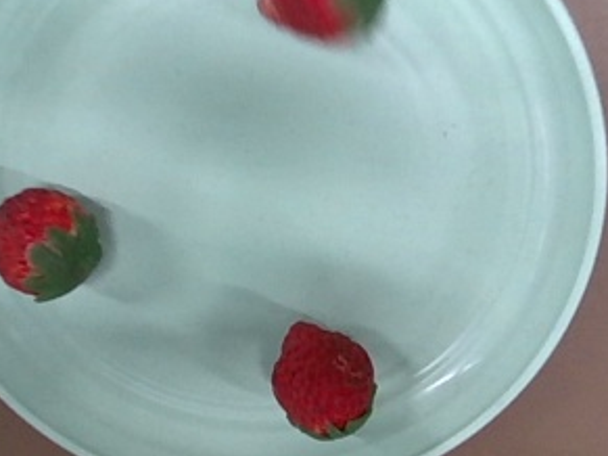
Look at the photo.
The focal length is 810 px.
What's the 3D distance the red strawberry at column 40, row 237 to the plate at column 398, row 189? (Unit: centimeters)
Roughly 10.8 cm.

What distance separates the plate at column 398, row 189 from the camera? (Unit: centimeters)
Its depth is about 24.8 cm.

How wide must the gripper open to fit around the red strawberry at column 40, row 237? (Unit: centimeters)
3.1 cm wide.

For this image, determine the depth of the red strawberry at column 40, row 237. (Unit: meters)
0.234 m.

